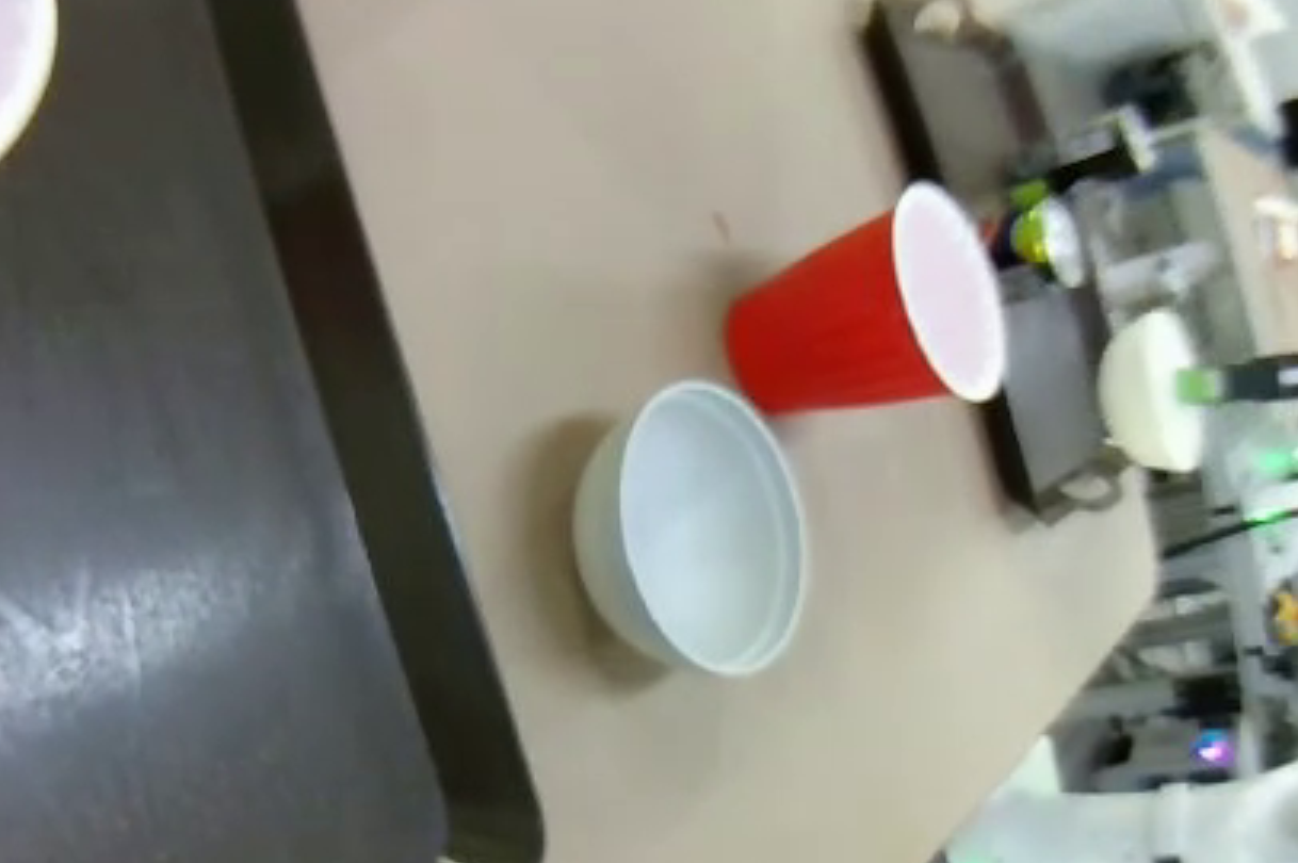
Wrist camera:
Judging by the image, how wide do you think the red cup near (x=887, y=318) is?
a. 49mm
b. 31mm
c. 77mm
c.
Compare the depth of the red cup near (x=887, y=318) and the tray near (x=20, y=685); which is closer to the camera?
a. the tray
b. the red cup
a.
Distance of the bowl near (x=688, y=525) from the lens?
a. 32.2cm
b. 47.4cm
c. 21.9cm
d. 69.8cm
b.
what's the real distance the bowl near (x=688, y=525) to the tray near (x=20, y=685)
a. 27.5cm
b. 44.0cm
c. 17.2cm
a.
